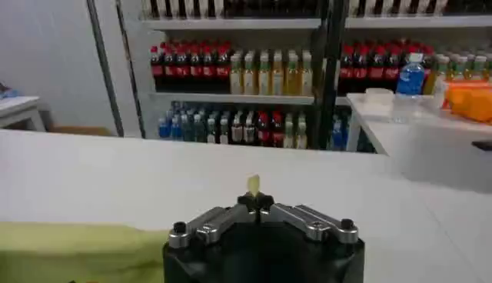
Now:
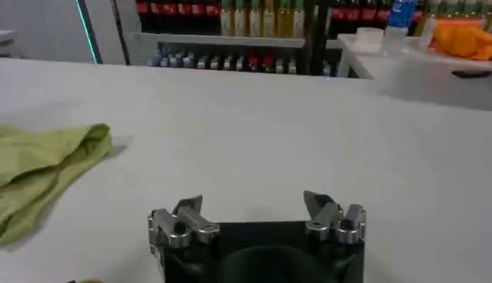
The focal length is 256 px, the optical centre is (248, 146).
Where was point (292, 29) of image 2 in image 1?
[300, 87]
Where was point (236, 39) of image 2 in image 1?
[246, 97]
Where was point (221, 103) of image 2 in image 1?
[223, 190]
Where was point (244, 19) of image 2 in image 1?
[254, 79]
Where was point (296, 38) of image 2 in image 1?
[305, 96]
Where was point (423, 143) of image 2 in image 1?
[451, 251]
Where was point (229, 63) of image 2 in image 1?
[239, 119]
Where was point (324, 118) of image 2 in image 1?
[335, 211]
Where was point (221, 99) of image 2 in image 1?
[224, 185]
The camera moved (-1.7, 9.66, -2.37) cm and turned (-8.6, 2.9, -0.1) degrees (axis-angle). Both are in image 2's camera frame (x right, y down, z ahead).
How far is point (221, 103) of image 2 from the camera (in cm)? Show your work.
In image 1: (223, 190)
Lens distortion: small
Without the rotation = (223, 190) rotated by (8.6, -2.9, 0.1) degrees = (210, 151)
Disparity in y = 151 - 103 = 48 px
Pixels from centre = 151 - 146 = 5 px
Depth = (focal length * move down - pixels from centre * move ahead) / disparity = (256 * 9.66 - 5 * (-2.37)) / 48 = (2472.96 - (-11.85)) / 48 = 2484.81 / 48 = 51.8 cm
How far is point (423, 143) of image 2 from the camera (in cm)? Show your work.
In image 1: (451, 251)
Lens distortion: small
Without the rotation = (451, 251) rotated by (8.6, -2.9, 0.1) degrees = (422, 206)
Disparity in y = 206 - 143 = 63 px
Pixels from centre = 206 - 146 = 60 px
Depth = (focal length * move down - pixels from centre * move ahead) / disparity = (256 * 9.66 - 60 * (-2.37)) / 63 = (2472.96 - (-142.2)) / 63 = 2615.16 / 63 = 41.5 cm
